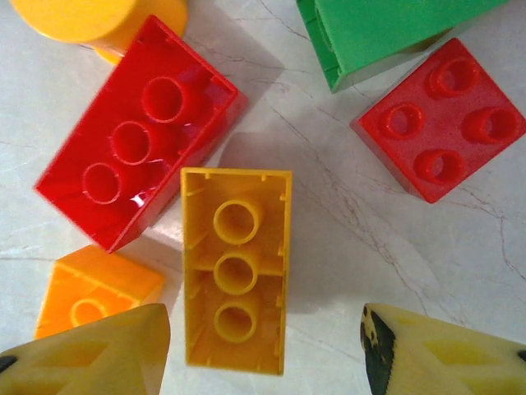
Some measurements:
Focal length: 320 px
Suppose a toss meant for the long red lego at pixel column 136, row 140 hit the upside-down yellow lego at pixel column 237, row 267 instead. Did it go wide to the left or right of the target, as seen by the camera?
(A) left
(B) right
B

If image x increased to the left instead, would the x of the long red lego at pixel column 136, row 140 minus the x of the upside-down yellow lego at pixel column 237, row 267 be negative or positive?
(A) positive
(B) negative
A

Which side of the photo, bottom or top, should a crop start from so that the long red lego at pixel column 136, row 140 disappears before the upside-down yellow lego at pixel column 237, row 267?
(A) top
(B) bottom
A

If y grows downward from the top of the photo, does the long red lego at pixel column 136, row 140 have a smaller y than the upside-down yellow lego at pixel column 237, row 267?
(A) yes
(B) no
A

